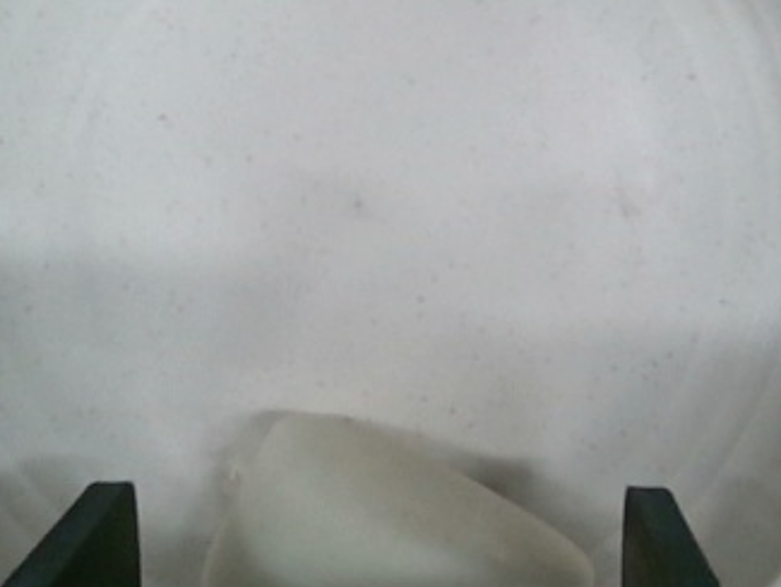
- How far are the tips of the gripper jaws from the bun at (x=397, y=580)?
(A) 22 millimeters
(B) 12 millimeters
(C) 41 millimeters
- (A)
